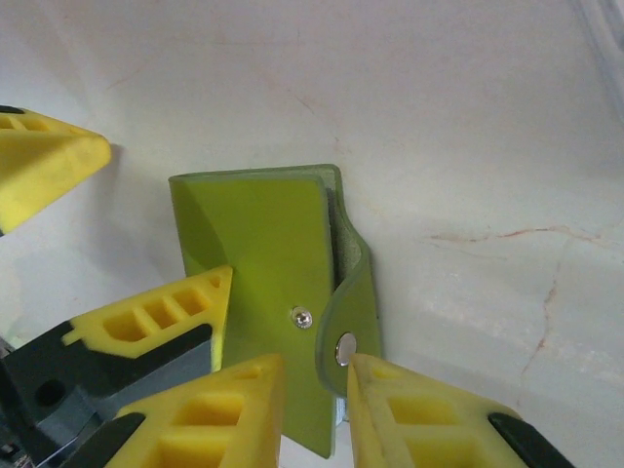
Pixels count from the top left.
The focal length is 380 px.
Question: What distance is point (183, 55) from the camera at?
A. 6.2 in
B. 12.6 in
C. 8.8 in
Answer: A.

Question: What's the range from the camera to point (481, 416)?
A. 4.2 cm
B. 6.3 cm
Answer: B.

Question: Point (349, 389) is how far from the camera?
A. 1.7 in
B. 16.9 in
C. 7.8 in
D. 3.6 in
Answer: D.

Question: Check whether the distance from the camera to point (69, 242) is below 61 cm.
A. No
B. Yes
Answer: B.

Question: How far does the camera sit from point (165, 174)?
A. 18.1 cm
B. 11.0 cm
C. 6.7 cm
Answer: A.

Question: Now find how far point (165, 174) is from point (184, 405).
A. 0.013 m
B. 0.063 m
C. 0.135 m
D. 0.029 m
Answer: C.

